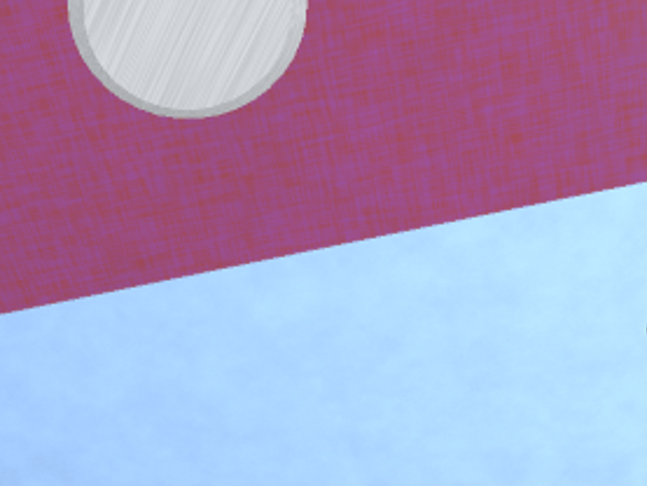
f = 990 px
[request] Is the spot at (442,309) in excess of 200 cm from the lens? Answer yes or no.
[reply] No
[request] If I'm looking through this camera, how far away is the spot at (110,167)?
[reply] ~37.5 cm
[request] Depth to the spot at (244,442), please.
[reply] ~147.5 cm
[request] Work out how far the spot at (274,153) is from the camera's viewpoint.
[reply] ~37.8 cm
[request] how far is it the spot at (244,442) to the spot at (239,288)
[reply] ~26.7 cm
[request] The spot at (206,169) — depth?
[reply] ~37.9 cm
